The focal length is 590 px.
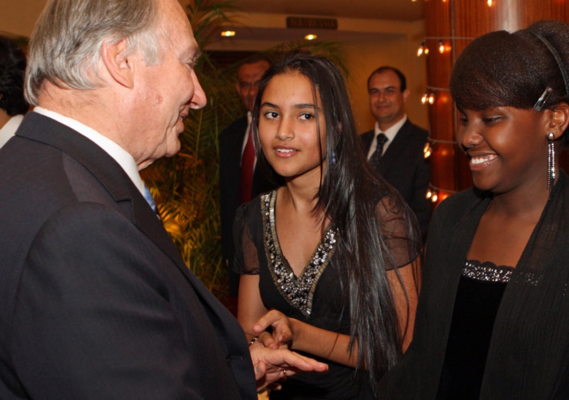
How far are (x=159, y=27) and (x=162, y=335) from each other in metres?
0.59

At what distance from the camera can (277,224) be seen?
6.76ft

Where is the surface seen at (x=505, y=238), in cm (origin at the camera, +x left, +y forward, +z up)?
(-58, 154, -10)

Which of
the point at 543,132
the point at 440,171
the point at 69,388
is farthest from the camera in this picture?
the point at 440,171

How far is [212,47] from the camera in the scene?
9.08 m

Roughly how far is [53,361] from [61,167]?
299 mm

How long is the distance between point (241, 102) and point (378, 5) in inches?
171

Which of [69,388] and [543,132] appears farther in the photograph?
[543,132]

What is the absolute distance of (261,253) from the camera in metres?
2.03

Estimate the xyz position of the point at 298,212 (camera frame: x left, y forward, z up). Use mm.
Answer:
(-49, 2025, -42)

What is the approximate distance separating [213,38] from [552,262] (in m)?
7.52

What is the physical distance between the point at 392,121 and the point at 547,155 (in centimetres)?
314

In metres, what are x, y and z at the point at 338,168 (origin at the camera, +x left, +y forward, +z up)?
(-0.18, 1.99, 0.11)

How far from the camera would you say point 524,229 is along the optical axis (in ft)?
4.96

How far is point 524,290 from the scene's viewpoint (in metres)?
1.40

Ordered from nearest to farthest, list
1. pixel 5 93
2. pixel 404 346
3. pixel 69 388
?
pixel 69 388, pixel 404 346, pixel 5 93

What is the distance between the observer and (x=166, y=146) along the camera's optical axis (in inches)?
47.3

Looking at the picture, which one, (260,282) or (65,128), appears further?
(260,282)

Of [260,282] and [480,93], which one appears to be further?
[260,282]

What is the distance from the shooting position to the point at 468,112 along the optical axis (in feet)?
5.09

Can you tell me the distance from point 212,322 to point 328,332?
754 mm

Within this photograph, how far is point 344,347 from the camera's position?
1798 mm

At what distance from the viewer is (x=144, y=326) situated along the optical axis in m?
0.86
